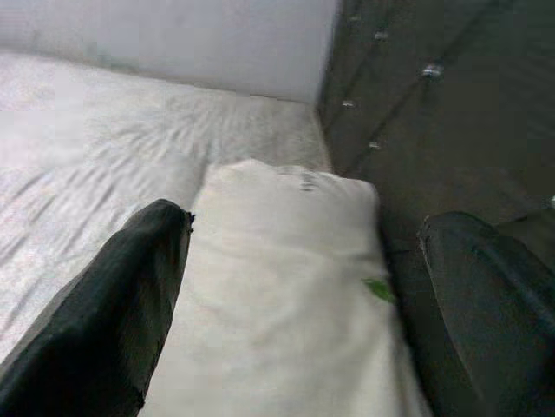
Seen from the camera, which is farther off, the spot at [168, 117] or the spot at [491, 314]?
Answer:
spot at [168, 117]
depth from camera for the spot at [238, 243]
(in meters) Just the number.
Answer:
0.448
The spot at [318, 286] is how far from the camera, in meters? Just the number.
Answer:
0.389
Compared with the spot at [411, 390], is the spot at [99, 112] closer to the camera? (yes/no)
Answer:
No
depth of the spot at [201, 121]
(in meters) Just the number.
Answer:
1.062
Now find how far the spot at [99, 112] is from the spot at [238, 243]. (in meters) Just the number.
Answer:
0.781
